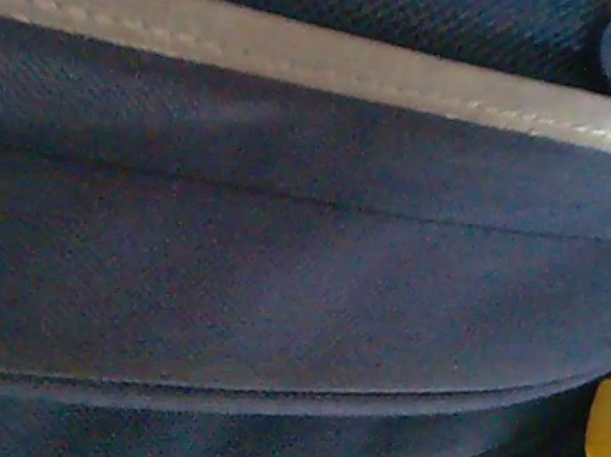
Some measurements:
I'd like the distance from the camera to pixel x=89, y=139. Report lengths in millimetres. Number only.
91
Pixel x=16, y=218 vs pixel x=377, y=218, which is nearer the lens?
pixel x=16, y=218
Depth of pixel x=409, y=259 from the viewer (millimetres)? Number only.
117
Give the 3D distance separating pixel x=377, y=218 and pixel x=353, y=185. Report lengths in millimetres. Number only.
8
Compute the depth of pixel x=353, y=185 in camera coordinates. Report lengths in millimetres. Number only.
107
Distance of pixel x=62, y=445 from the lens (millimetres)? Number only.
106
Range to pixel x=608, y=444 (millimetres)? Number only.
98
How long would a straight line from pixel x=409, y=259 to pixel x=62, y=445 be (millimetres)? Number only.
63
